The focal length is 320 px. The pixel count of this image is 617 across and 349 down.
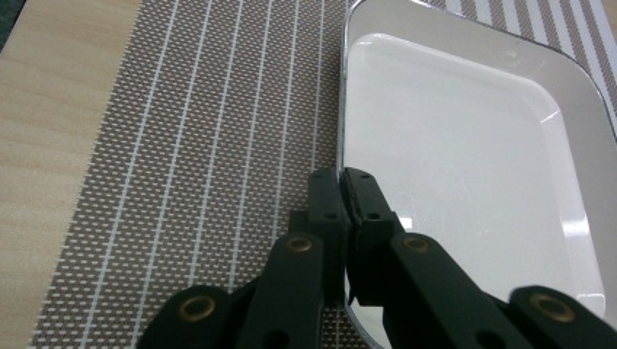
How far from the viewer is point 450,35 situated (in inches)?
6.38

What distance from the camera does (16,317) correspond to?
8.6cm

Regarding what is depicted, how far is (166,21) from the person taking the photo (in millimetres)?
127

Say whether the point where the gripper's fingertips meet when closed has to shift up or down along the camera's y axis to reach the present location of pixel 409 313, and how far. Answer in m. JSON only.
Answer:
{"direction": "down", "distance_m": 0.020}

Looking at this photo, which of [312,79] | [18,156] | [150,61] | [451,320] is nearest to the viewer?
[451,320]

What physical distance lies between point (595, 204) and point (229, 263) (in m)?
0.18

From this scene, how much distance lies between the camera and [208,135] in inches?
4.64

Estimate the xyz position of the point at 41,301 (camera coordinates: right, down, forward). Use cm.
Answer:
(-7.6, 3.6, 8.9)

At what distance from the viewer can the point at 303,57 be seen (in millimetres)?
142

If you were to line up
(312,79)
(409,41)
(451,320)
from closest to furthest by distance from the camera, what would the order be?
(451,320) → (312,79) → (409,41)

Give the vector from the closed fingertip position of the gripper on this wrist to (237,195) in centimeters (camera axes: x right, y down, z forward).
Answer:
(-3.5, 0.0, 0.1)

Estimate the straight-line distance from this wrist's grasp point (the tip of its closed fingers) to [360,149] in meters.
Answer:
0.03

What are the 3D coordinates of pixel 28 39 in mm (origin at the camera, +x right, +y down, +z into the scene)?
(-97, -47, 109)

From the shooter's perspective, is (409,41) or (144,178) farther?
(409,41)

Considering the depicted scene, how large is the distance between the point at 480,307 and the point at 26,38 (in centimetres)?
15.5

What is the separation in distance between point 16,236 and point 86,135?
0.04m

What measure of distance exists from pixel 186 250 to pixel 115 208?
0.087ft

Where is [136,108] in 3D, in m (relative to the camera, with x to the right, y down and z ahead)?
(-0.062, -0.024, 0.113)

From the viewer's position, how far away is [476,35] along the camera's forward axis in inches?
6.44

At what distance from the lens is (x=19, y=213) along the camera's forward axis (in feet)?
0.31

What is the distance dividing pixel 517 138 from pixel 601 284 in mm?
79

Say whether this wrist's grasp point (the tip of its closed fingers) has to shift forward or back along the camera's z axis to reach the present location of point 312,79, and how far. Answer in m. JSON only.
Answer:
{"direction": "forward", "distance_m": 0.026}

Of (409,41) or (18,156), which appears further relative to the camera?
(409,41)

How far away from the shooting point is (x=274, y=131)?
0.415 ft

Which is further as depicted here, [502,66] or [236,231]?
[502,66]

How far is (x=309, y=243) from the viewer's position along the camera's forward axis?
0.07 metres

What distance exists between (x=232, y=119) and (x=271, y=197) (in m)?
0.03
